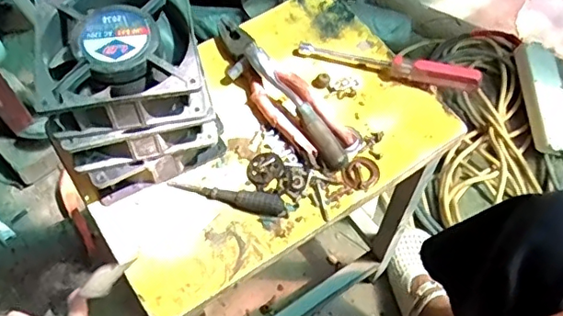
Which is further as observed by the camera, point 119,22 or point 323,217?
point 323,217

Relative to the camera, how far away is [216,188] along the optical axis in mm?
489

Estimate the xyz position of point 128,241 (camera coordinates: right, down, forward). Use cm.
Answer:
(-12.8, 7.0, 46.8)

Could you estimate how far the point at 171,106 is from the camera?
17.19 inches

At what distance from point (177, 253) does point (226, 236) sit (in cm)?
4.3

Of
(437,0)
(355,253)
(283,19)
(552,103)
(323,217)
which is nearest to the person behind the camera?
(323,217)

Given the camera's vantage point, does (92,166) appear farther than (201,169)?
No

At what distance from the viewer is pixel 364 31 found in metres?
0.581

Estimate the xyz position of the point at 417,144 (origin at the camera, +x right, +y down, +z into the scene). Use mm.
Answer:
(125, -12, 516)

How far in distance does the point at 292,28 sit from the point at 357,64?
0.082 meters

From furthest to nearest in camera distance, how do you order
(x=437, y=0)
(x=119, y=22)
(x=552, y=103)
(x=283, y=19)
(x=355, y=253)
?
1. (x=437, y=0)
2. (x=552, y=103)
3. (x=355, y=253)
4. (x=283, y=19)
5. (x=119, y=22)

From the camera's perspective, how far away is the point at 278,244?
47.1 centimetres

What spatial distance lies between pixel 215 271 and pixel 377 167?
170 mm

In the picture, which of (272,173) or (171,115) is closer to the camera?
(171,115)

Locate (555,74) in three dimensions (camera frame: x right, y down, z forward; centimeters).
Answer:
(50.8, -15.5, 104.2)

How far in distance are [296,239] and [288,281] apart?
1.462 ft

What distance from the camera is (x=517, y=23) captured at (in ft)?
3.935

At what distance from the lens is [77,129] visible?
16.59 inches

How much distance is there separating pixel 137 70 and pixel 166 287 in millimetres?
174

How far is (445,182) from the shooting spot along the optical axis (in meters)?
0.971

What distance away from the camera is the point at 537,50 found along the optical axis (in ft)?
3.450

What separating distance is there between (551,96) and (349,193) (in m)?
0.690

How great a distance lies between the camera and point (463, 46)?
43.79 inches
